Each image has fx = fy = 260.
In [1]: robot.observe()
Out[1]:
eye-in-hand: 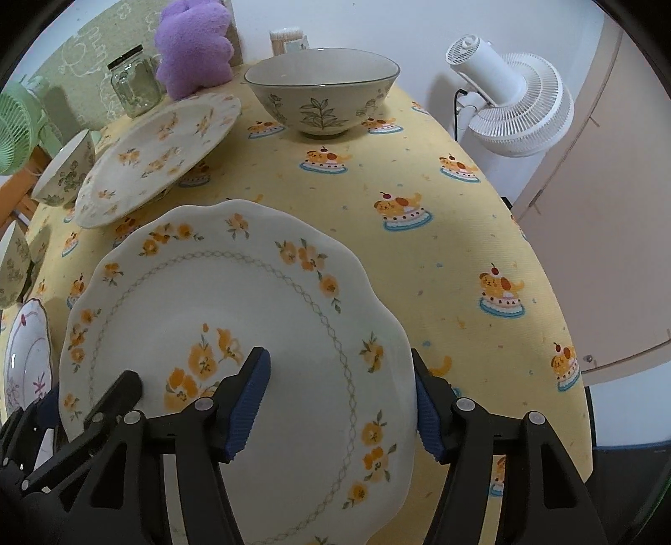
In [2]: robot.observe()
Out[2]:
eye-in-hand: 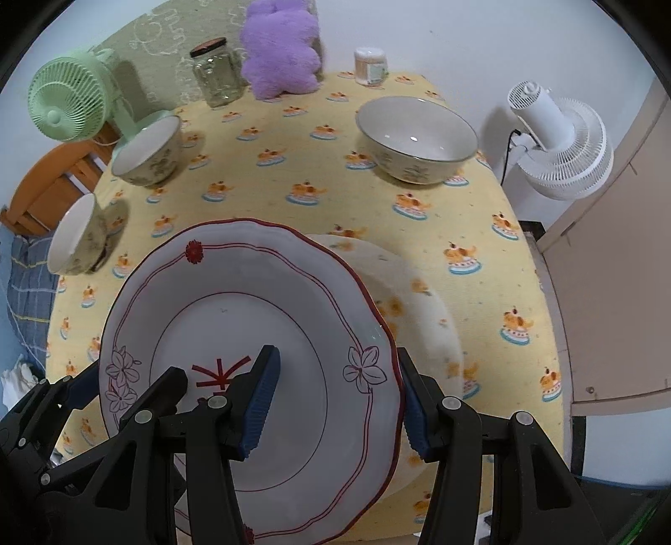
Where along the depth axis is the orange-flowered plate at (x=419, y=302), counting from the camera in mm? 176
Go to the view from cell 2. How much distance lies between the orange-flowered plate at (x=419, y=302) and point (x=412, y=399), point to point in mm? 102
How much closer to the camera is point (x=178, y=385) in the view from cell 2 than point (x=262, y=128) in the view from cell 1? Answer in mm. 102
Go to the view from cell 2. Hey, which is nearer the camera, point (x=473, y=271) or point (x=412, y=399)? point (x=412, y=399)
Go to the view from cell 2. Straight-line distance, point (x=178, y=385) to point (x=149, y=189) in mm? 341
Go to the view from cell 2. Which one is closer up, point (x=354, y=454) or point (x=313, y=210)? point (x=354, y=454)
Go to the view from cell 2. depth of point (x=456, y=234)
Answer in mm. 241
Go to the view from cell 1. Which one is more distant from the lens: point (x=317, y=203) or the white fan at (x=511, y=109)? white fan at (x=511, y=109)
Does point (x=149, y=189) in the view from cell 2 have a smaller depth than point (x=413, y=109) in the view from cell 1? No
